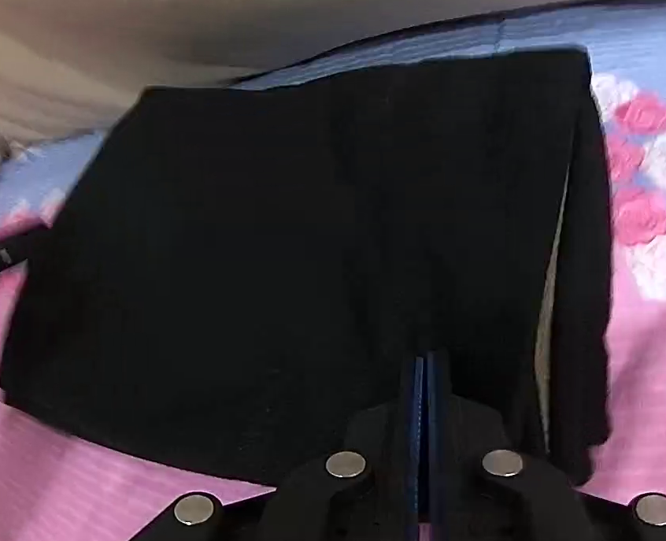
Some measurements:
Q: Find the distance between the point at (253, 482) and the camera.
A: 15.0 cm
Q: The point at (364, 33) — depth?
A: 28.7 cm
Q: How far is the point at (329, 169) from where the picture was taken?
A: 18.8 cm
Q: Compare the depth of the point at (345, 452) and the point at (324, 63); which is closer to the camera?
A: the point at (345, 452)
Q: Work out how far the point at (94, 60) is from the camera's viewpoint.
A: 35.2 cm
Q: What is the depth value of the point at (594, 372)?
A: 11.4 cm
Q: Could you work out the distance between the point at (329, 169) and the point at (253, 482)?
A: 11.9 cm
